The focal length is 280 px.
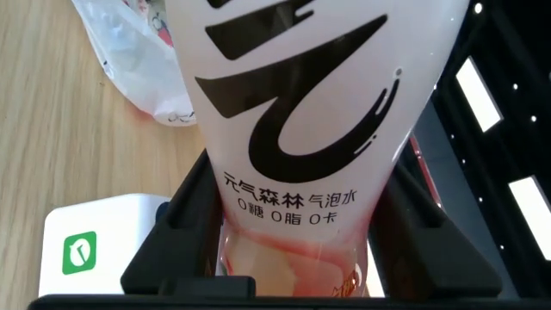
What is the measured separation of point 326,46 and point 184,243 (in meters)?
0.06

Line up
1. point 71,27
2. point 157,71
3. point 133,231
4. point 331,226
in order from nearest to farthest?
point 331,226 < point 133,231 < point 71,27 < point 157,71

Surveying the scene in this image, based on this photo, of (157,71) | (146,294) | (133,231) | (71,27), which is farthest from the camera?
(157,71)

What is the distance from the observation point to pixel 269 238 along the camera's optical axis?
0.290ft

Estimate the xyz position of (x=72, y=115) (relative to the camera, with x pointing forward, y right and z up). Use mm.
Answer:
(186, -134, 27)

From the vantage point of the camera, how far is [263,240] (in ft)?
0.30

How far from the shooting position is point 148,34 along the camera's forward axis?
0.24m

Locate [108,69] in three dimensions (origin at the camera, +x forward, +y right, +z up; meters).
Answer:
(0.217, -0.128, 0.067)

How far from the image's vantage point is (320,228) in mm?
84

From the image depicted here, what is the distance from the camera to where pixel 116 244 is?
0.13 m

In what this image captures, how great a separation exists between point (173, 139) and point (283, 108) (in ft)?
0.89

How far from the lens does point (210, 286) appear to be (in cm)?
6.2

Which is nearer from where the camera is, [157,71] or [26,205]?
[26,205]

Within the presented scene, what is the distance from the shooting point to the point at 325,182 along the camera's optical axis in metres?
0.07

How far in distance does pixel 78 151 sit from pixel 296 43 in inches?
7.34

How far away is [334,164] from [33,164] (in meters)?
0.17

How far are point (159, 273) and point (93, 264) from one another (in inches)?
3.59

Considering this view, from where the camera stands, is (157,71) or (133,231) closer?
(133,231)

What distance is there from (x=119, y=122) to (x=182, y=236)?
0.621 feet

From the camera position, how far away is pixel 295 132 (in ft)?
0.21

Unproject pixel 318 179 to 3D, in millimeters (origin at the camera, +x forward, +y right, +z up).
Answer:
(71, 11, -6)

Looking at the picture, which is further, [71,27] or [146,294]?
[71,27]

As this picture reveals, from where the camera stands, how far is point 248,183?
0.08m
